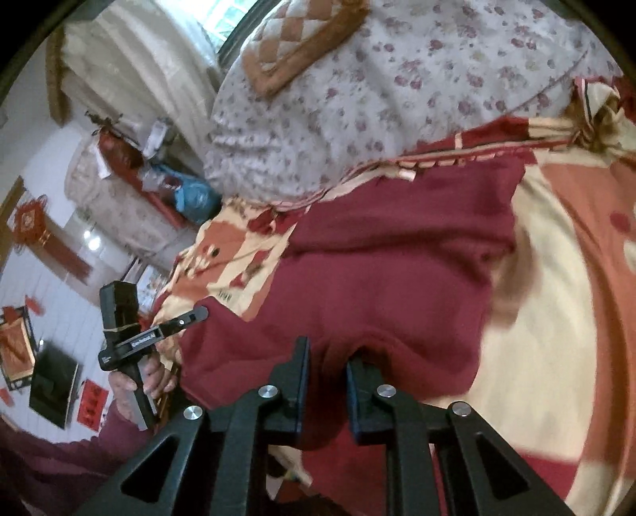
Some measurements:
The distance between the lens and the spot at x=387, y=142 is 0.41 metres.
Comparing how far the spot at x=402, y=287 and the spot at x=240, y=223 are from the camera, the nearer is the spot at x=402, y=287.
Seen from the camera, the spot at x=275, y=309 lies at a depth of 0.36 metres.
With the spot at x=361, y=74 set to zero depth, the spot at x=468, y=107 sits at -0.08 metres.
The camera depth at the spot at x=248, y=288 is 0.51 metres.
